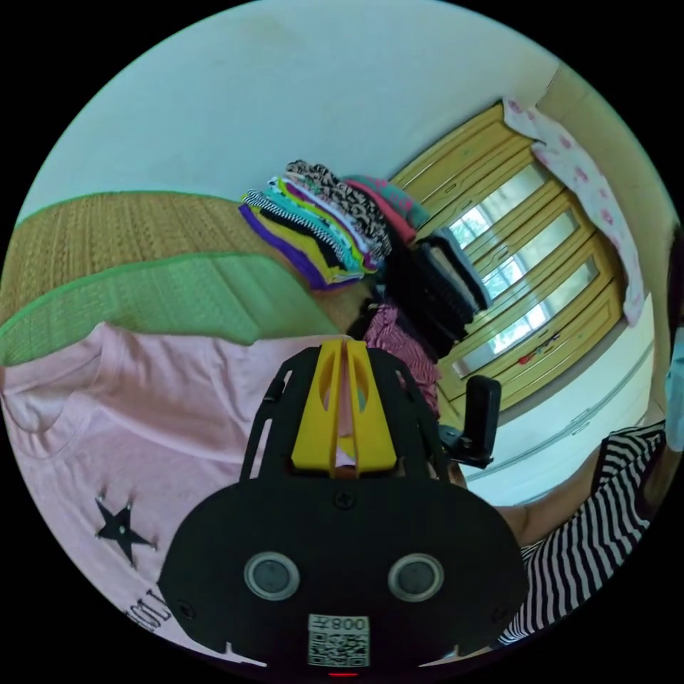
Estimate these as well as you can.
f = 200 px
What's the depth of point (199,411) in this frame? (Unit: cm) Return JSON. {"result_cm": 21}
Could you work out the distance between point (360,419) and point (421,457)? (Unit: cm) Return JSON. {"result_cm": 3}
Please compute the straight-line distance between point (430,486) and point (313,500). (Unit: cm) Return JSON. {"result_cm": 3}
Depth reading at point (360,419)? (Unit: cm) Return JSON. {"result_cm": 8}
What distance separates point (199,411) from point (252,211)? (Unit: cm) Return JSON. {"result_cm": 57}
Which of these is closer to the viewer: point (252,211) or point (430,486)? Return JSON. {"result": "point (430,486)"}
